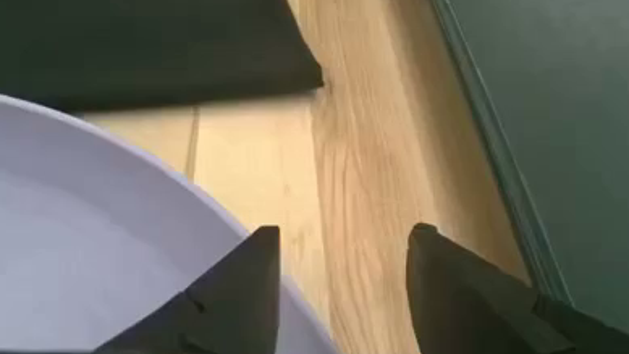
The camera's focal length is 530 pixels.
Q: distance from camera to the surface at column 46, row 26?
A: 20.2cm
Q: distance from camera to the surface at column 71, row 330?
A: 13.6cm
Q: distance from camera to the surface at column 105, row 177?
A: 14.4cm
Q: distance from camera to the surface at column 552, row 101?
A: 24.5cm
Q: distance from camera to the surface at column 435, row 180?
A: 20.3cm
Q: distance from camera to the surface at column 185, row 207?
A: 13.9cm
